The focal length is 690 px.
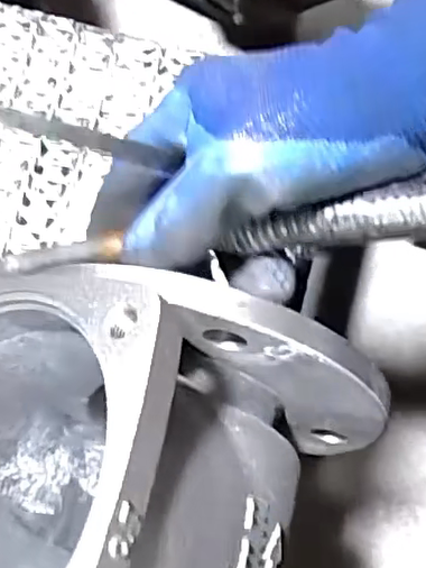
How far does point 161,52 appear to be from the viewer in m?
0.454

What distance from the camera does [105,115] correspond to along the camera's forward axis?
45.3 cm

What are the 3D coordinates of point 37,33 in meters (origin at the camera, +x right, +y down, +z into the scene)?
(-0.120, -0.172, 0.457)

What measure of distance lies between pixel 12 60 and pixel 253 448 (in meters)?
0.322

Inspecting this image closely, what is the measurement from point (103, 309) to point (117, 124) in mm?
250

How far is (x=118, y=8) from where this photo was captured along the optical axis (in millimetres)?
689

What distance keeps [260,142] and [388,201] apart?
5.3cm

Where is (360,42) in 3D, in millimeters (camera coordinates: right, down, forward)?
(49, -80, 225)

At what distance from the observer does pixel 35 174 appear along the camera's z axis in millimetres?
442

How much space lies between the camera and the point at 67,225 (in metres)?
0.439

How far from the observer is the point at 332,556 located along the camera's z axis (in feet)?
2.003

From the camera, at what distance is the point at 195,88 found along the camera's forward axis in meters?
0.240

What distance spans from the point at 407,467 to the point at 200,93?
46.8 centimetres

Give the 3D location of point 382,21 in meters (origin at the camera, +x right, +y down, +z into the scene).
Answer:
(0.056, -0.086, 0.223)

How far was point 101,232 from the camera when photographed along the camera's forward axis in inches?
11.36

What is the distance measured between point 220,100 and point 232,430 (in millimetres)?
123

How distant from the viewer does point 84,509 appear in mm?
343

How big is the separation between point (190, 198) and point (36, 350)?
106 mm
